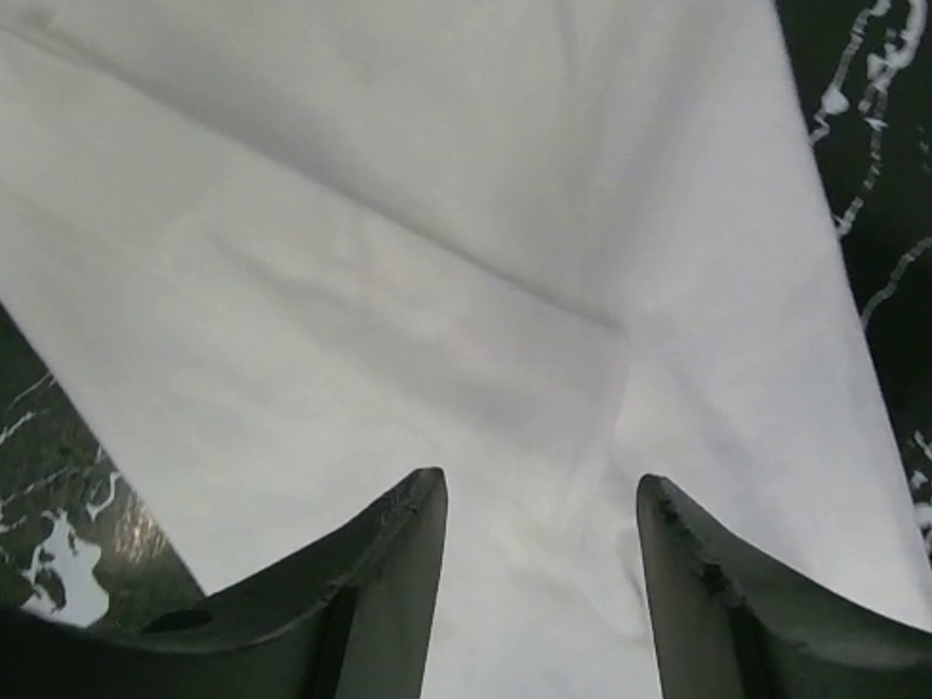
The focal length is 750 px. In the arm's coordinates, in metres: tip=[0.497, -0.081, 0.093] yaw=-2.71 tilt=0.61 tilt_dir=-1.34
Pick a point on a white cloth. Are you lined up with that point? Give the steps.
White cloth: at (338, 214)
Where the gripper would land, going straight down: (505, 392)
Offset right in the image ≈ -0.047 m
Offset up in the image ≈ 0.053 m
Image right, in the arm's axes = (cos(yaw), sin(yaw)) = (cos(-2.71), sin(-2.71)) = (-0.908, -0.418)
Image up, in the arm's axes = (-sin(yaw), cos(yaw)) = (0.418, -0.908)
Move = offset right · image right + offset up · image up = -0.047 · (-0.908, -0.418) + 0.053 · (0.418, -0.908) = (0.065, -0.028) m
Target = tip + move = (0.497, -0.081) + (0.065, -0.028) = (0.562, -0.109) m
Length of the move = √(0.065² + (-0.028)²) = 0.071 m
Lined up (within 0.02 m)? 0.071 ≥ 0.02, so no
